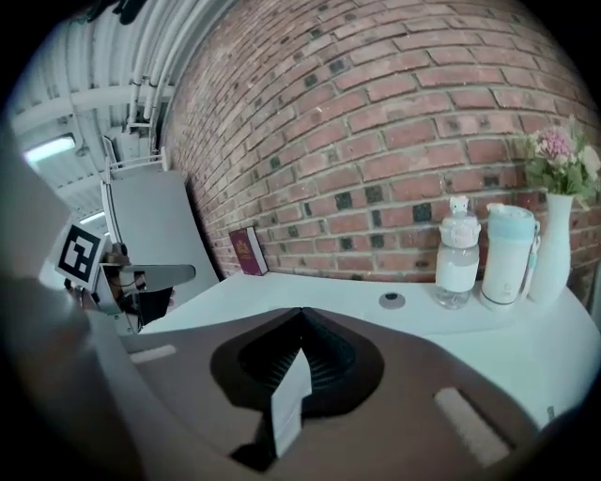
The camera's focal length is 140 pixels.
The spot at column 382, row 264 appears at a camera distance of 13.5 in.
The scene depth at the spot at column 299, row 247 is 19.0 in.
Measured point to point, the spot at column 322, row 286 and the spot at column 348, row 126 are 17.1 in apart.
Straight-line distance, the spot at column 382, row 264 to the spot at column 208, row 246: 46.2 in.
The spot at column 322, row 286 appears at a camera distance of 16.4 in.
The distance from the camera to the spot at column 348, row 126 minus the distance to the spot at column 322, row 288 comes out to -5.2 in.
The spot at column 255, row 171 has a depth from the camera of 18.6 in.
